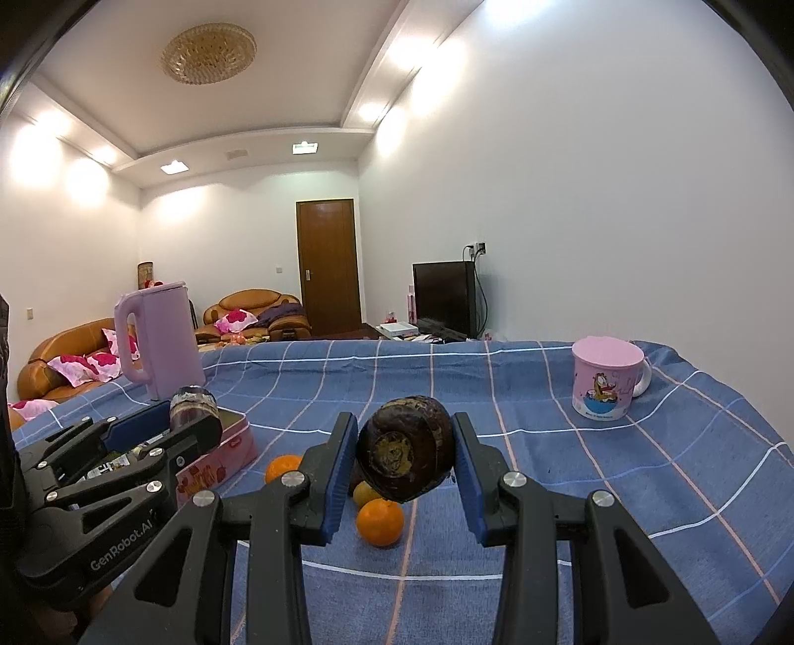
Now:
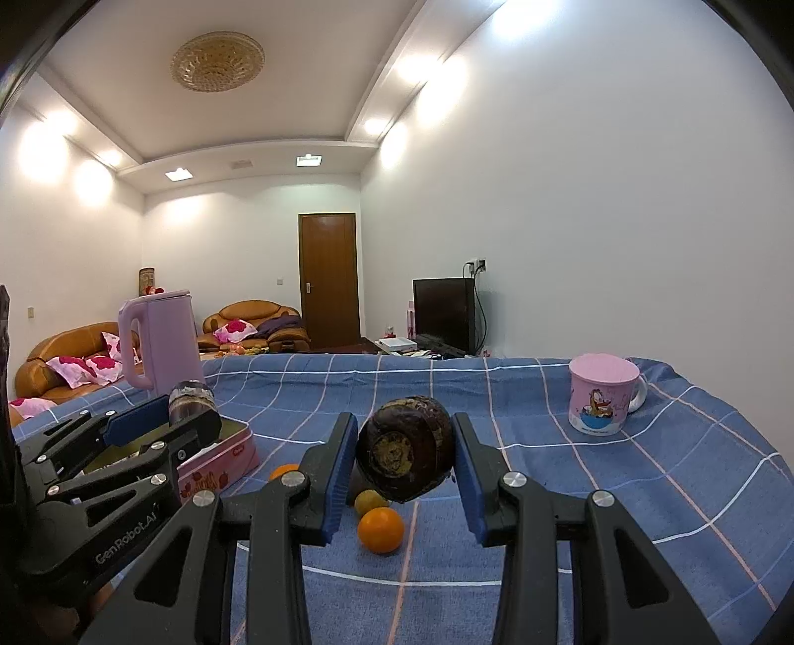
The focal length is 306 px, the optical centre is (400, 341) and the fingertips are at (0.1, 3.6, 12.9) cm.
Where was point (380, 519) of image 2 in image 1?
[379, 511]
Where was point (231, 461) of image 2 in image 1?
[228, 453]
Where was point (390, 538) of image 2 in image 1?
[390, 531]
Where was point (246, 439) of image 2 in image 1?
[243, 430]
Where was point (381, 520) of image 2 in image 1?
[380, 512]
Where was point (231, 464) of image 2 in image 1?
[229, 457]
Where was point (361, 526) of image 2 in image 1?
[360, 518]
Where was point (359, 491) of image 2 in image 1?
[358, 482]
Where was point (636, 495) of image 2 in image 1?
[642, 484]
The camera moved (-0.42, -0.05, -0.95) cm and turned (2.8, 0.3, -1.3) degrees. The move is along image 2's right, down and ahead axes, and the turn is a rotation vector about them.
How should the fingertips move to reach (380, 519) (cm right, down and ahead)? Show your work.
Match in image 1: (379, 511)
Lens distortion: too large to triangulate
Depth ~ 19.0 cm
Right of the camera ~ -1.4 cm
Down from the camera ~ 12.7 cm
From the fingertips = (right, down, depth) - fingertips = (-1.4, 12.7, 19.0) - (0.1, 3.6, 12.9) = (-1.5, 9.1, 6.1) cm
Between the fingers? no
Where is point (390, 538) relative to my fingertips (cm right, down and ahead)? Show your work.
Match in image 1: (390, 531)
Lens distortion: too large to triangulate
Depth ~ 18.0 cm
Right of the camera ~ -0.7 cm
Down from the camera ~ 13.6 cm
From the fingertips = (right, down, depth) - fingertips = (-0.7, 13.6, 18.0) - (0.1, 3.6, 12.9) = (-0.8, 10.0, 5.1) cm
Between the fingers? no
